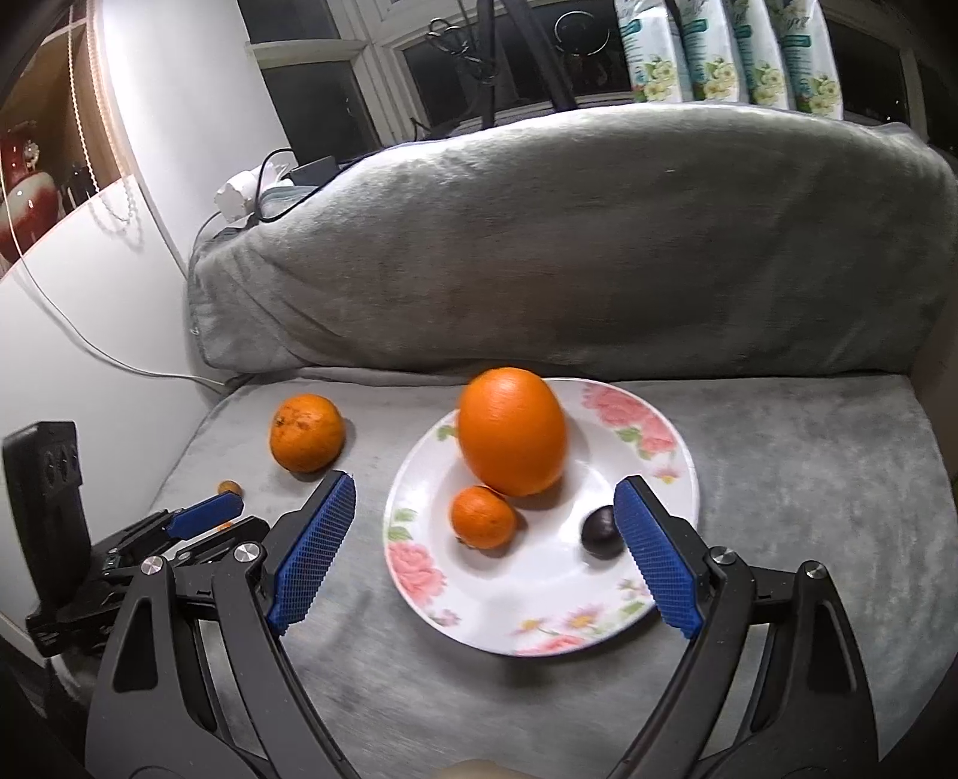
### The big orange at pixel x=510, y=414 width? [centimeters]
Around 6.1 cm, I'd say.

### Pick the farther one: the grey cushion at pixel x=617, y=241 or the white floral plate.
The grey cushion is the farther one.

